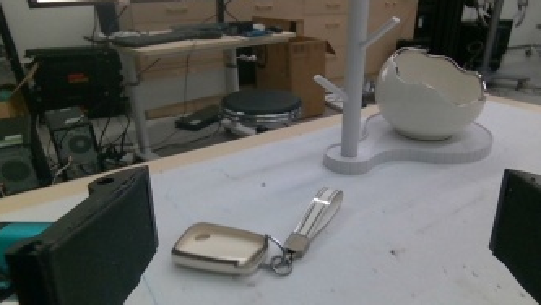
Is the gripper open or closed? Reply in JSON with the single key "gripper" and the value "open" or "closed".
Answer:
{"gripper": "open"}
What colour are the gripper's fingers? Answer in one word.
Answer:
Black
What's the straight distance from the fob near (216, 247) over to the strap near (317, 214) in feet? Digits only.
Answer:
0.3
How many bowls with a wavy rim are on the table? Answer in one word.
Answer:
One
Does the surface at (246, 109) sit beyond the 2 feet mark from the camera?
Answer:
Yes.
